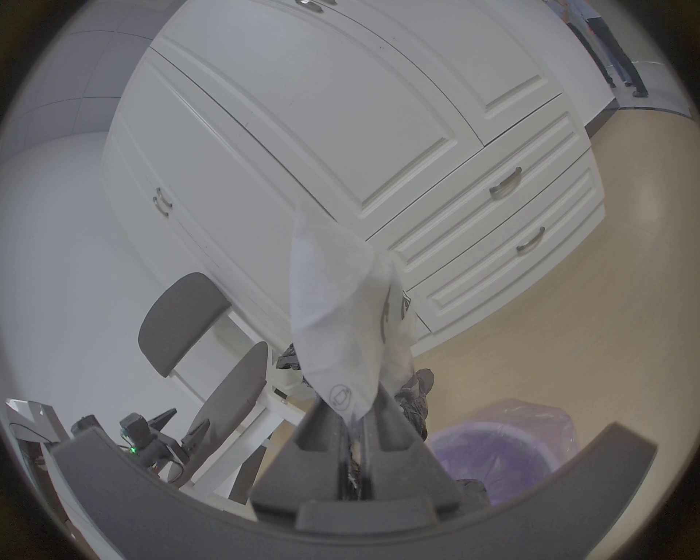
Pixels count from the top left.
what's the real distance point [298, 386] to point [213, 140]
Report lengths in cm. 100.6 centimeters
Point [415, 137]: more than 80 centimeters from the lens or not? no
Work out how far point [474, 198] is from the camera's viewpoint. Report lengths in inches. 14.9 inches
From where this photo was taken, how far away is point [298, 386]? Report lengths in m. 0.816 meters
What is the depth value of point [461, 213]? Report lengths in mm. 399 millimeters
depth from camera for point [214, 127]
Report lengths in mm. 360 millimeters
